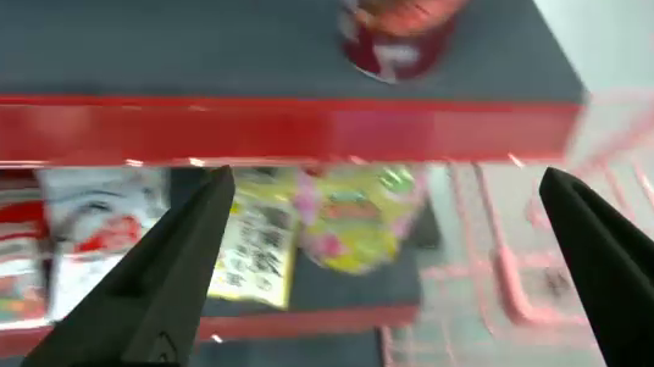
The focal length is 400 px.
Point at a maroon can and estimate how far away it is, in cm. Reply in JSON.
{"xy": [400, 6], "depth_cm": 20.3}
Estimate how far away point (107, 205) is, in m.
0.569
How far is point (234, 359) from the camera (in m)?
0.886
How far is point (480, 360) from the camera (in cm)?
107.7
